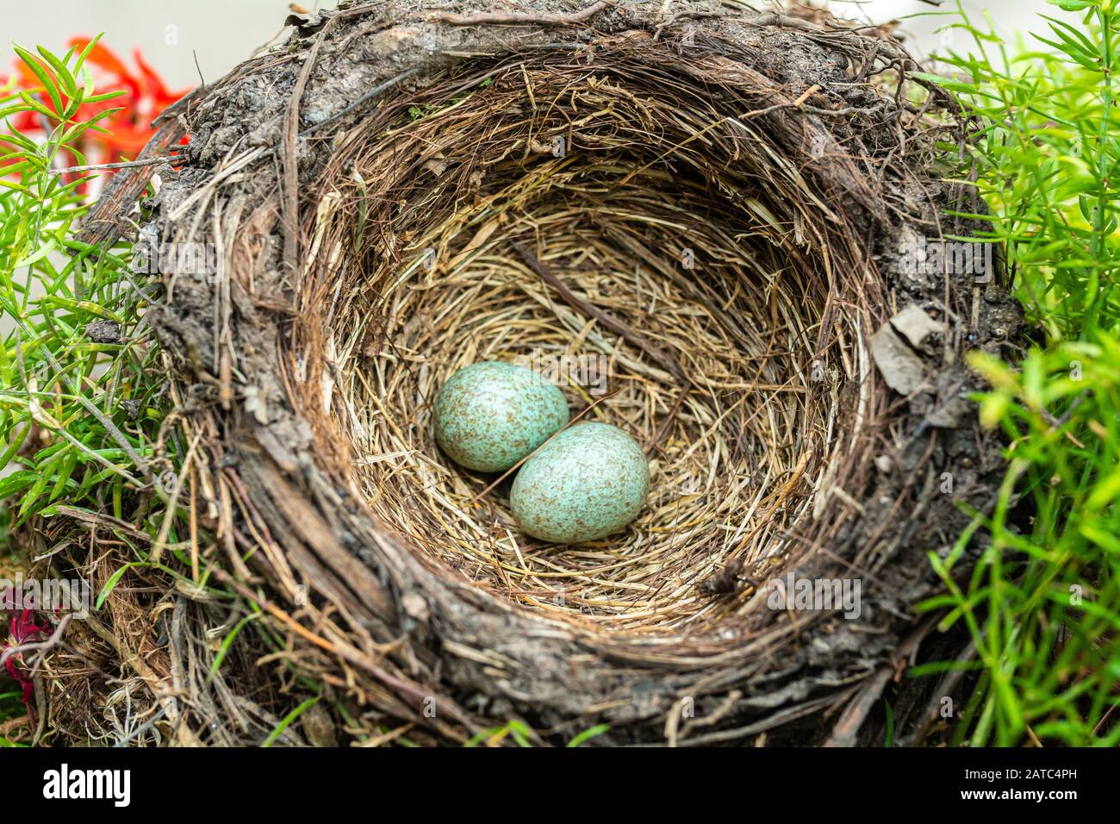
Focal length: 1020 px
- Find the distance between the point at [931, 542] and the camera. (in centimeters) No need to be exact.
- Around 16 centimetres.
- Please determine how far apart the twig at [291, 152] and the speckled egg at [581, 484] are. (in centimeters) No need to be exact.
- Around 8 centimetres.
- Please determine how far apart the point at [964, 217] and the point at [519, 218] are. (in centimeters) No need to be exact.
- Around 9 centimetres.
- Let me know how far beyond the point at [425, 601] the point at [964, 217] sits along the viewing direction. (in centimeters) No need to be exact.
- Around 3 centimetres.
